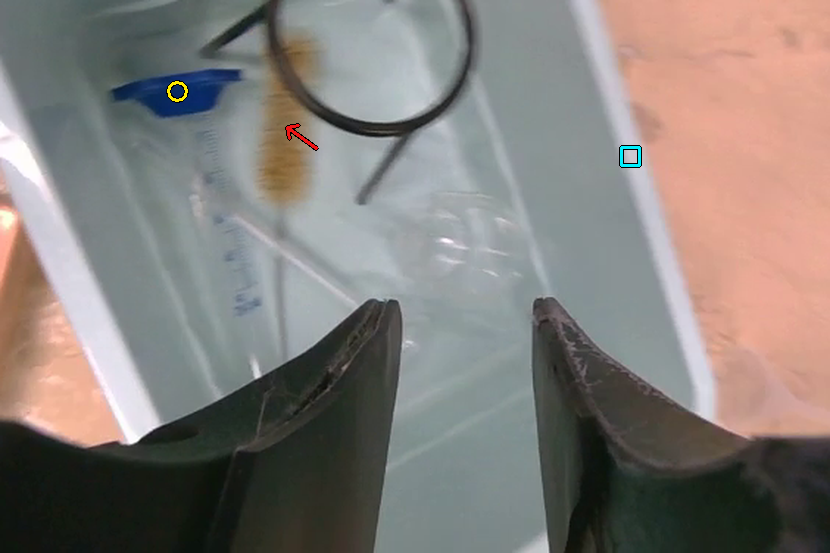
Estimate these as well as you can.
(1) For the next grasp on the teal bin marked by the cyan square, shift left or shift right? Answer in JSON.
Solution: {"estimate": "right"}
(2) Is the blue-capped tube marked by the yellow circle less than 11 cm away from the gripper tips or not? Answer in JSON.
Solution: {"estimate": false}
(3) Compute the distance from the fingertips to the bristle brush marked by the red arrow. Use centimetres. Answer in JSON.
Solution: {"estimate_cm": 23.1}
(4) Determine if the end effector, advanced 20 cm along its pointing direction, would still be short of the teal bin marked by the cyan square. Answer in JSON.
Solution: {"estimate": false}
